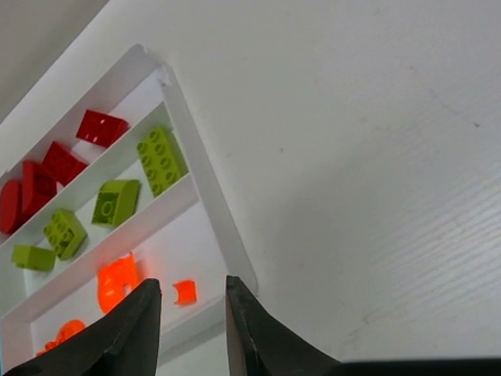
Q: Which way to the lime green brick near (159, 155) from the tool tip, left or right?
A: Left.
Q: Approach-axis distance from fingertips to the lime green brick near (159, 155), please.
A: 20.3 centimetres.
